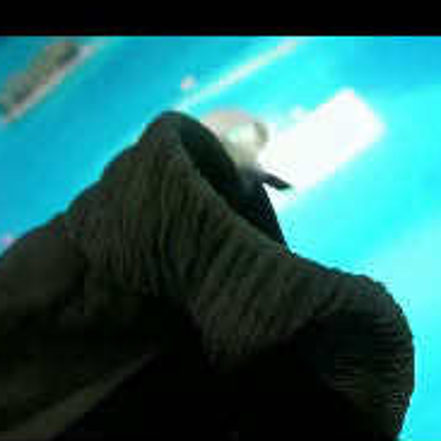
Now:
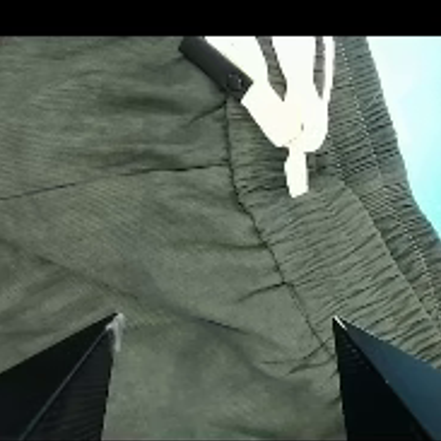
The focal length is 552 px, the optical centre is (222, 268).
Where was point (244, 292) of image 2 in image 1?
out of view
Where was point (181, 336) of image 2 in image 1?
out of view
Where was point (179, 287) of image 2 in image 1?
out of view
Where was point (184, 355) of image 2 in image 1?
out of view
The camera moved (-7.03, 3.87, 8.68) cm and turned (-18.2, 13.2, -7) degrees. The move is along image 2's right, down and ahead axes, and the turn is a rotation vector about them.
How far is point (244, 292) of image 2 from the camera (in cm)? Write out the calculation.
Same point in image 1: out of view, so can't triangulate
Depth ≈ 30.3 cm
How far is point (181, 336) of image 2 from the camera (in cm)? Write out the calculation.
Same point in image 1: out of view, so can't triangulate
Depth ≈ 31.2 cm
